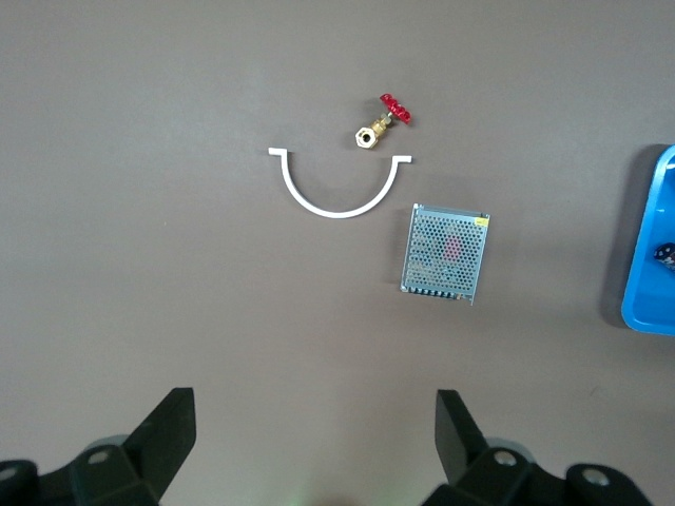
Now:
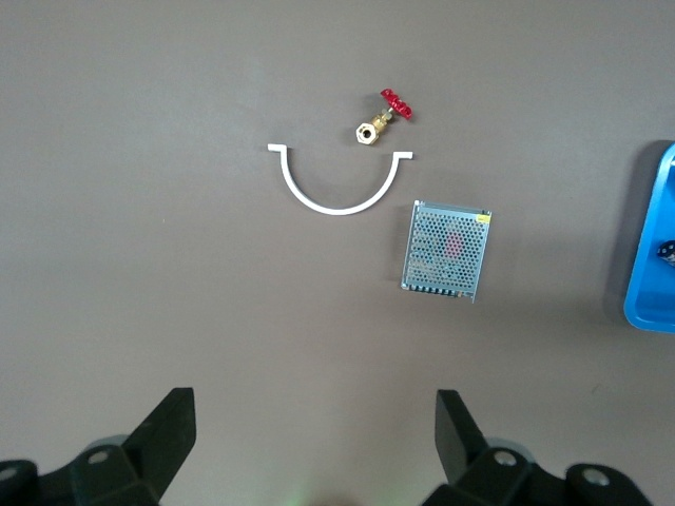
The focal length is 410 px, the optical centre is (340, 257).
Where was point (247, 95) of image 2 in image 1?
[248, 100]
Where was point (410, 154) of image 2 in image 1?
[409, 158]
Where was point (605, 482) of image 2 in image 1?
on the gripper
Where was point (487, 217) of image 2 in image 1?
[486, 220]
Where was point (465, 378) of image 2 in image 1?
[464, 380]
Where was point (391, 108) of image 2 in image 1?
[391, 112]
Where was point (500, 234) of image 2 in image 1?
[498, 237]
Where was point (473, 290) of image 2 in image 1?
[471, 292]
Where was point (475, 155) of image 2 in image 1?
[473, 159]
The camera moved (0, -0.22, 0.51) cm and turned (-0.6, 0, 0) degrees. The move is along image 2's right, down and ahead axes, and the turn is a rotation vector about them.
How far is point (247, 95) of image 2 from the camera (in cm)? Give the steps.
Same point in image 1: (248, 100)
Lens distortion: small
With the camera's turn undone = (248, 100) rotated by (0.6, 0, 0) degrees = (248, 95)
Parallax in x = 248 − 247 = 1 px, too small to triangulate
Depth ≈ 56.8 cm
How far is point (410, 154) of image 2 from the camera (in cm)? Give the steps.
Same point in image 1: (409, 158)
Lens distortion: small
With the camera's turn undone = (409, 158) rotated by (0.6, 0, 0) degrees = (409, 153)
Parallax in x = 409 − 410 = -1 px, too small to triangulate
Depth ≈ 54.9 cm
